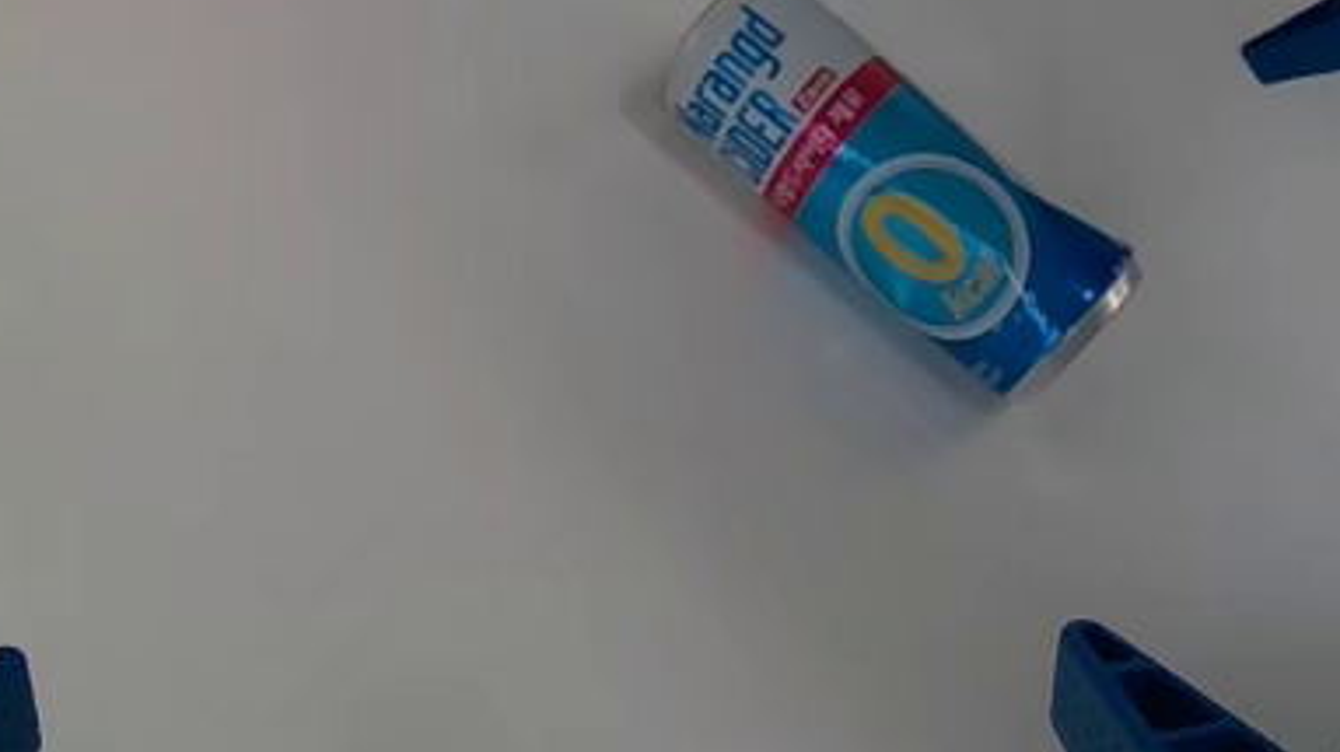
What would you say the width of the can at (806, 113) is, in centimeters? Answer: 5 cm or so.
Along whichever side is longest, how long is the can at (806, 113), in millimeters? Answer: Best guess, 130 mm.
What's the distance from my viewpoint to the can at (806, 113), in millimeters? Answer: I'd estimate 358 mm.
